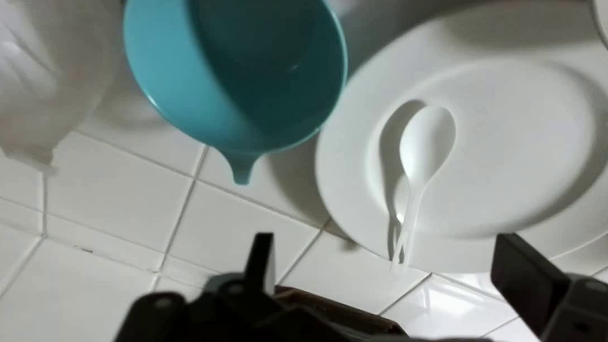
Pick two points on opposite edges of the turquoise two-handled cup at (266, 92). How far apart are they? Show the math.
Real size ≈ 9.1 cm
Edge pixels: (143, 92), (340, 92)
Apparent size = 340 - 143 = 197 px
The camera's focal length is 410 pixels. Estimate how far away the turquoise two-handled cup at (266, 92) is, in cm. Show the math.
Depth = focal length · real size / apparent size = 410 · 9.1 / 197 = 18.9 cm
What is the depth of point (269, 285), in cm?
13.6
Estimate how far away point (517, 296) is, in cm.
14.2
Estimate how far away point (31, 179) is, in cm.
33.4
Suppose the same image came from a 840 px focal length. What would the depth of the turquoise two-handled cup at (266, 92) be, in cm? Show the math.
Depth = focal length · real size / apparent size = 840 · 9.1 / 197 = 38.8 cm
